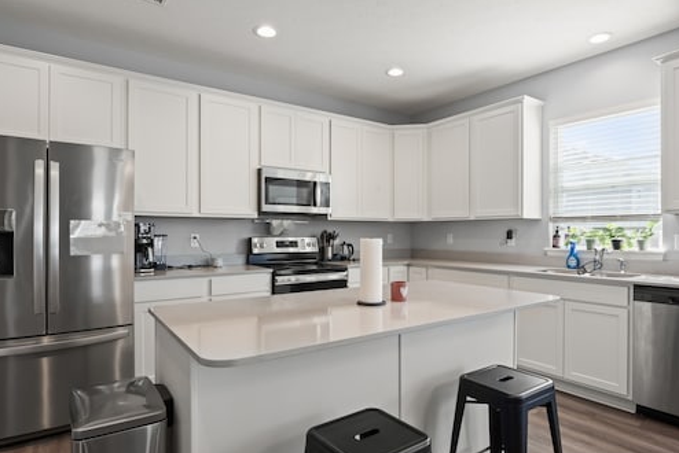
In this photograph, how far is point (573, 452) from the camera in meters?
2.28

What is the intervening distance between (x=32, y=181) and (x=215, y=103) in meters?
1.62

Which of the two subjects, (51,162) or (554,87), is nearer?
(51,162)

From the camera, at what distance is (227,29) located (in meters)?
3.27

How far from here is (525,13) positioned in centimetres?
287

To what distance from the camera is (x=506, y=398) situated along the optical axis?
1.57 meters

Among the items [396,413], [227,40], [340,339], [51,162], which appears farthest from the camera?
[227,40]

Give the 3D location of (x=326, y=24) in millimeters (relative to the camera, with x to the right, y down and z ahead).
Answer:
(-86, -1506, 3147)

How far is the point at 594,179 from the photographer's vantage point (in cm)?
356

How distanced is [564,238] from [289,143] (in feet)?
9.13

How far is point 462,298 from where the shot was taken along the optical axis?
2181mm

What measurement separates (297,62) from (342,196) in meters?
1.44

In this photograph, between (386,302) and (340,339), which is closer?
(340,339)

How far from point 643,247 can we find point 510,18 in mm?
2062

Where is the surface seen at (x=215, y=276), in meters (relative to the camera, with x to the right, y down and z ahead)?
(-0.99, 0.41, 3.44)

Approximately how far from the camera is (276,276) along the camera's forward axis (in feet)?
12.2

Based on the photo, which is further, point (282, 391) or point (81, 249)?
point (81, 249)

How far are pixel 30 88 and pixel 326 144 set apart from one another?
8.00 ft

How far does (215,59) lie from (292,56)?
0.71 meters

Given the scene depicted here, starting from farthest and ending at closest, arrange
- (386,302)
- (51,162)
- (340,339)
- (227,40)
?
(227,40) > (51,162) > (386,302) > (340,339)

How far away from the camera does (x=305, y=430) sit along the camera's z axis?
1550mm

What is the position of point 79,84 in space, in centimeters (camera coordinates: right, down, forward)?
(-191, -105, 323)

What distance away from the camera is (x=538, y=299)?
2.10 m
